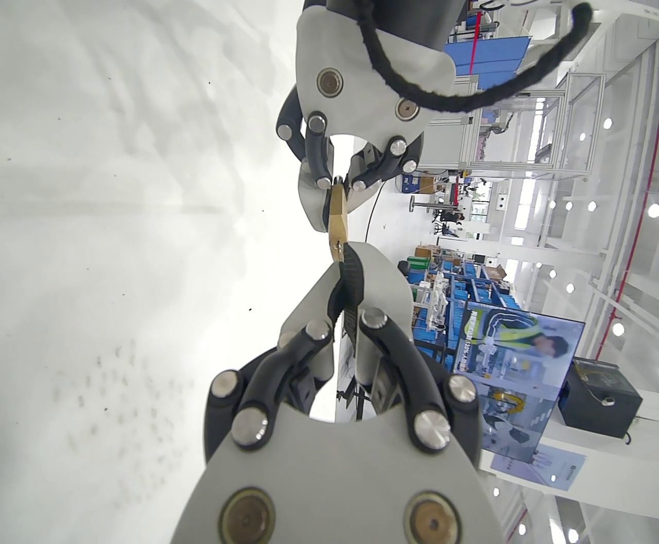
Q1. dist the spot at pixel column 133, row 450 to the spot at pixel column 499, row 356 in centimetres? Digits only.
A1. 235.1

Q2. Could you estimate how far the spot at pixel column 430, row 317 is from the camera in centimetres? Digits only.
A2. 262.9

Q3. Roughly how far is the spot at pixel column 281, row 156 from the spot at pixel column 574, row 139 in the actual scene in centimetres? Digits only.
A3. 335.1

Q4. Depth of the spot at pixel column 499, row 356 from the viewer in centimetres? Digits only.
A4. 192.2

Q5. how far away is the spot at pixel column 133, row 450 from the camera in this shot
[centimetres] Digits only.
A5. 17.2

